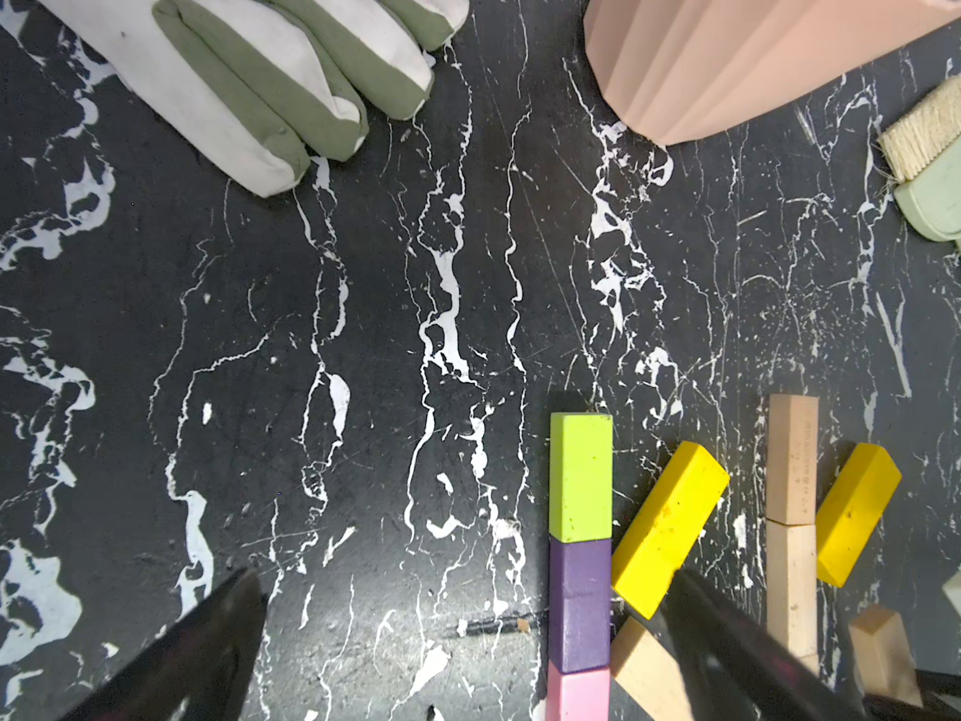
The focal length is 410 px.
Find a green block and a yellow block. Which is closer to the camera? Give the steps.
Green block: pixel (580, 433), depth ≈ 21.3 cm
Yellow block: pixel (850, 512), depth ≈ 27.2 cm
Depths: 21.3 < 27.2
Closer to the camera: green block
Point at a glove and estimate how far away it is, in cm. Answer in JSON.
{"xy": [249, 72], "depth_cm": 17.9}
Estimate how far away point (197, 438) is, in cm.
17.6
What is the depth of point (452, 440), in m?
0.21
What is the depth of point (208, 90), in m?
0.17
